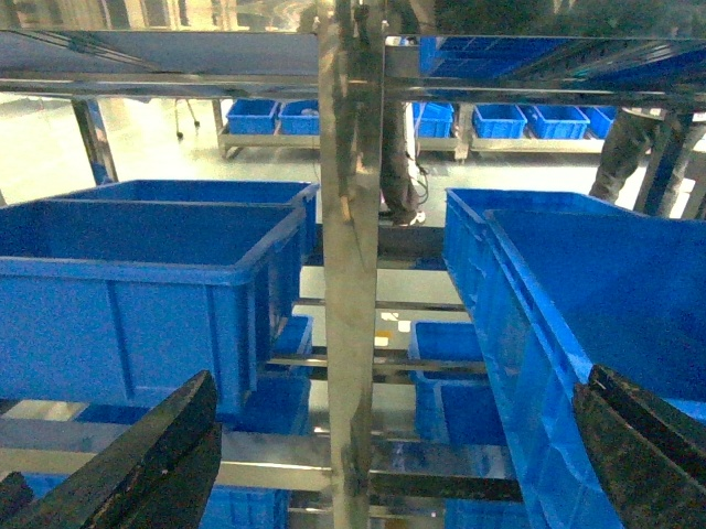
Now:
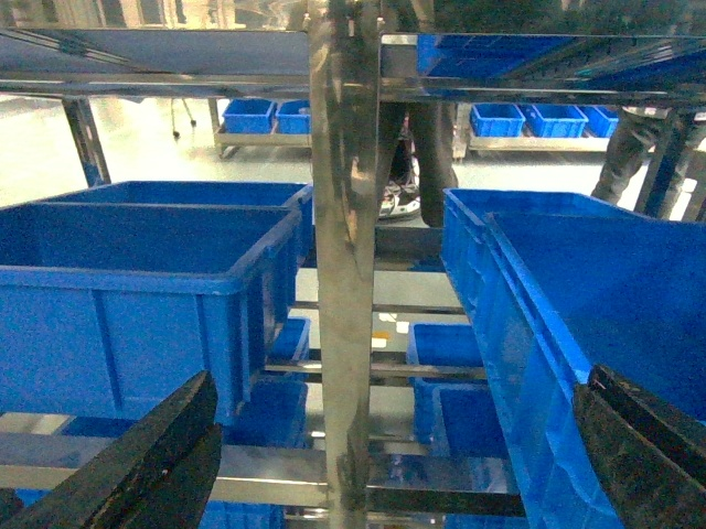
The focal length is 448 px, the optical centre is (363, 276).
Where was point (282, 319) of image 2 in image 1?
[287, 313]
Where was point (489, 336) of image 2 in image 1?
[488, 330]
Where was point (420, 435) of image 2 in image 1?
[421, 431]
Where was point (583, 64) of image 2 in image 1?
[578, 65]
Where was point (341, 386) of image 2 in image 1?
[345, 372]
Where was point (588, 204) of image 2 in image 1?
[587, 203]
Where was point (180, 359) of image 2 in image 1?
[189, 349]
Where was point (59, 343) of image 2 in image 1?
[72, 332]
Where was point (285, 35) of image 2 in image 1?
[295, 37]
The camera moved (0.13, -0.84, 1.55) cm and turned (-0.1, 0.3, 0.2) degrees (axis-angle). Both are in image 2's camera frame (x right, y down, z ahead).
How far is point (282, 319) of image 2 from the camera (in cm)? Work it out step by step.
Match in image 1: (287, 313)
Lens distortion: small
With the camera's turn undone = (287, 313) rotated by (0.1, -0.3, -0.2) degrees = (285, 313)
Shift in y = 313 - 319 = -6 px, too small to triangulate
Estimated depth: about 67.4 cm
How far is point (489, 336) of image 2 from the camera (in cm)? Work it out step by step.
Match in image 1: (488, 330)
Lens distortion: small
With the camera's turn undone = (488, 330) rotated by (0.1, -0.3, -0.2) degrees = (486, 329)
Shift in y = 329 - 336 = -7 px, too small to triangulate
Estimated depth: about 54.8 cm
